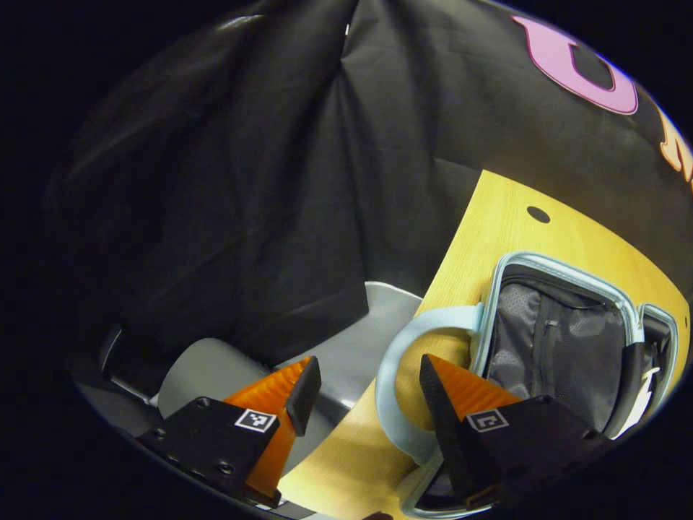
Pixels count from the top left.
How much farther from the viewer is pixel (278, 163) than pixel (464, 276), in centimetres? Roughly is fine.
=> about 20 centimetres
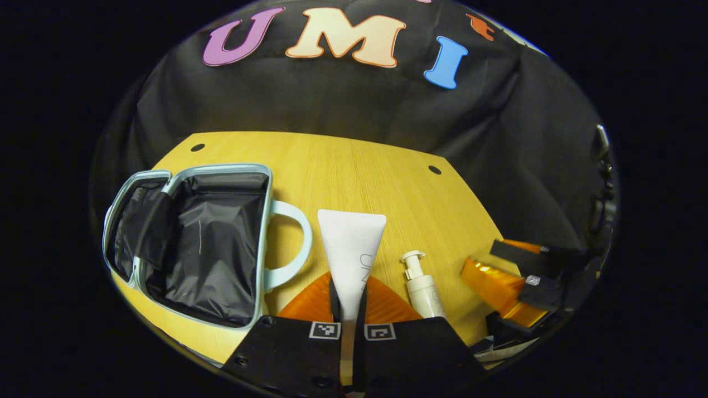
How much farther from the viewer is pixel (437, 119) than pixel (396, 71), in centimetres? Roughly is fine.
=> about 17 centimetres
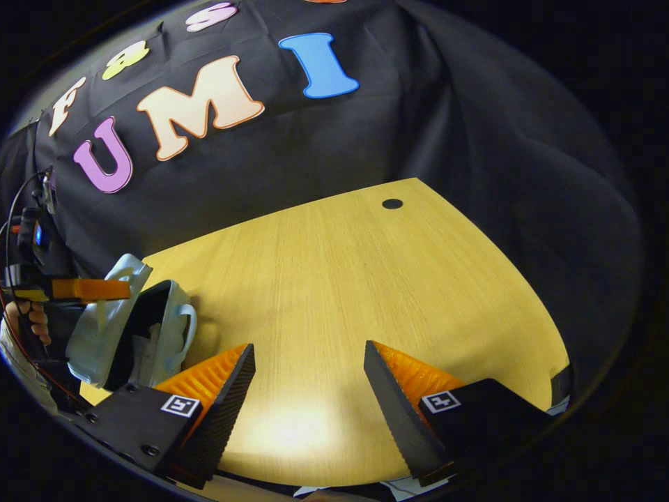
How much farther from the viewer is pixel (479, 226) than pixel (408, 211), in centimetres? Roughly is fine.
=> about 27 centimetres
